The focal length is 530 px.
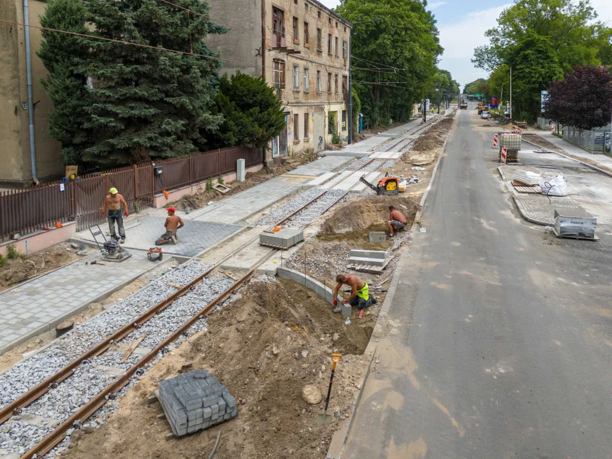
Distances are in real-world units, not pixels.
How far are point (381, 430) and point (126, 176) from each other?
47.0 ft

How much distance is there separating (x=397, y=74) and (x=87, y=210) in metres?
50.6

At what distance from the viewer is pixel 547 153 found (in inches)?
1560

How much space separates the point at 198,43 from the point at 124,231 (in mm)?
10038

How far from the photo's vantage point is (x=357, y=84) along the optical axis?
57656 millimetres

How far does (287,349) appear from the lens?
9055 mm

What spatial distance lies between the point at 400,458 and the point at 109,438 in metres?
3.80

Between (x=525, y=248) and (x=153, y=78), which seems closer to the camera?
(x=525, y=248)

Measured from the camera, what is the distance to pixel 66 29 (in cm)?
2008

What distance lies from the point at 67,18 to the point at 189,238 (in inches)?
412

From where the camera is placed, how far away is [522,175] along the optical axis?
2577 cm

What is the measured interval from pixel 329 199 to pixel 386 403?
15.8 meters

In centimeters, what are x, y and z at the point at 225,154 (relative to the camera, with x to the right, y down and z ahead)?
(-376, -349, 2489)

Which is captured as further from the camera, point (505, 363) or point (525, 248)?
point (525, 248)

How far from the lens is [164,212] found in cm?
1970

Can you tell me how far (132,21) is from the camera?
19797mm

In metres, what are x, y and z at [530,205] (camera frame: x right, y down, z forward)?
(9.04, -0.96, 21.55)

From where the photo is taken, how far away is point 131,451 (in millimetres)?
6816

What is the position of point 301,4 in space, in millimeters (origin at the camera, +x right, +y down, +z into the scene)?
(-268, -14580, 34562)

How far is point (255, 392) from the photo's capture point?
8.07 meters

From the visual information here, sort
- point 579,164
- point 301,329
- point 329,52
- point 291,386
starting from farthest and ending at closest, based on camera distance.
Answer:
1. point 329,52
2. point 579,164
3. point 301,329
4. point 291,386

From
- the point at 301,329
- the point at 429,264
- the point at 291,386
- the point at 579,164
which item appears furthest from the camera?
the point at 579,164

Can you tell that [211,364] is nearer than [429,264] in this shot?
Yes
